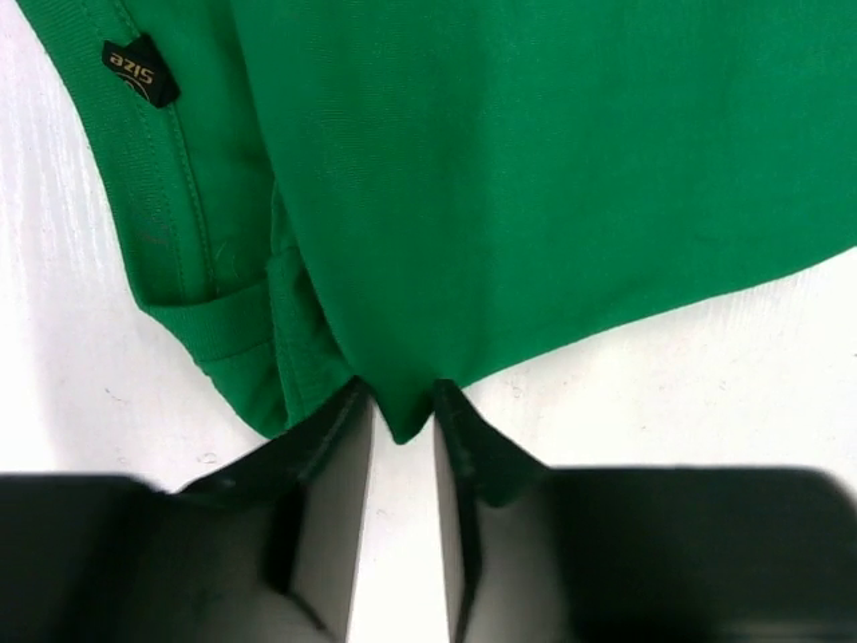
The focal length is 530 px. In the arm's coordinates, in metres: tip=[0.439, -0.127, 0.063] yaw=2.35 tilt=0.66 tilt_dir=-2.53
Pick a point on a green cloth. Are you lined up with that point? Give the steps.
Green cloth: at (403, 194)
Going straight down, the gripper lands at: (398, 371)
Error right in the image ≈ 0.002 m
Error up in the image ≈ 0.054 m
Image right, in the arm's axes = (cos(yaw), sin(yaw)) = (cos(2.35), sin(2.35)) = (-0.703, 0.711)
Image up, in the arm's axes = (-sin(yaw), cos(yaw)) = (-0.711, -0.703)
Move = error right × image right + error up × image up = 0.002 × (-0.703, 0.711) + 0.054 × (-0.711, -0.703) = (-0.040, -0.037) m
New position = tip + move = (0.439, -0.127) + (-0.040, -0.037) = (0.399, -0.164) m
Length of the move = √((-0.040)² + (-0.037)²) = 0.054 m
Lined up (within 0.02 m)? 0.054 ≥ 0.02, so no
